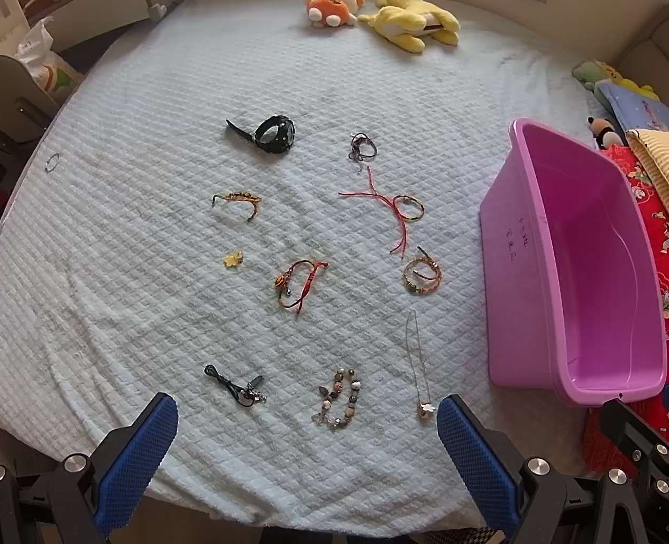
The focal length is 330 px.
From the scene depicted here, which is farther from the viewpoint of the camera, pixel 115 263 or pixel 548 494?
pixel 115 263

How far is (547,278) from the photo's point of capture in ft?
0.873

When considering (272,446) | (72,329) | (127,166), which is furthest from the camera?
(127,166)

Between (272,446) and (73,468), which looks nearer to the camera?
(73,468)

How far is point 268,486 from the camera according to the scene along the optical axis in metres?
0.337

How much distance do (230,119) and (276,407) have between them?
0.502 meters

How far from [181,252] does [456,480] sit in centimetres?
51.2

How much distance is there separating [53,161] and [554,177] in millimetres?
998

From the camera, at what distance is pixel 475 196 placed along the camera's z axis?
0.518 m

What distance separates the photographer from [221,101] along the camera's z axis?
0.559 m

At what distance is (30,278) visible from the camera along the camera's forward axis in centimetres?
41.0

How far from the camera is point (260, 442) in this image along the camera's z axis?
0.361 metres

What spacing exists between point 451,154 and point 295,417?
1.652ft

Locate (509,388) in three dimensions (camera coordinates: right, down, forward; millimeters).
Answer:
(259, 161, 404)

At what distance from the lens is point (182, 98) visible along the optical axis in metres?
0.565

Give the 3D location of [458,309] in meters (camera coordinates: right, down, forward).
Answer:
(0.178, 0.051, 0.440)

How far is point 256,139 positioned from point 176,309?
0.302 meters

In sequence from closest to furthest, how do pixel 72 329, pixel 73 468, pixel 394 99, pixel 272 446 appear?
pixel 73 468 < pixel 272 446 < pixel 72 329 < pixel 394 99

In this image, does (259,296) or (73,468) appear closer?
(73,468)

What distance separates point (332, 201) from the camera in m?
0.484

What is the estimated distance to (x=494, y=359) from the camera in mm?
397

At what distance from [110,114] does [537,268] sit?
0.845m

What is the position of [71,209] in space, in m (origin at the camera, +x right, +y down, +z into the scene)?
(-0.496, -0.136, 0.464)
